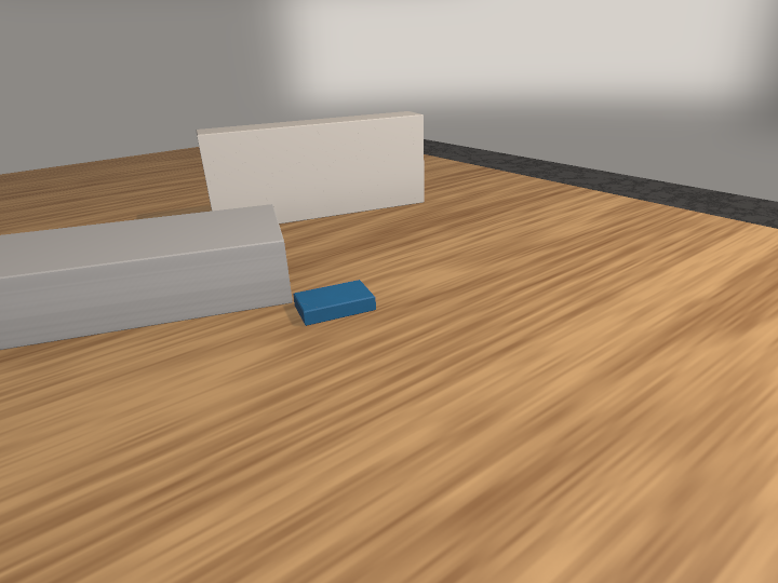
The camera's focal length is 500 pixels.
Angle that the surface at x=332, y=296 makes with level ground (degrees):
0 degrees
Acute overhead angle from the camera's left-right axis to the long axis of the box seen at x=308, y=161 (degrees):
21 degrees
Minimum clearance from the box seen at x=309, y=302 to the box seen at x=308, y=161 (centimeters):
19.5 cm
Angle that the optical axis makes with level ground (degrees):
26 degrees
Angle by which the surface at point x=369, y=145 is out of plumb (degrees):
0 degrees
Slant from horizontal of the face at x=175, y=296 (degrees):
90 degrees
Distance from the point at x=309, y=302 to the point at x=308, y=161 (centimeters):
23.0 cm
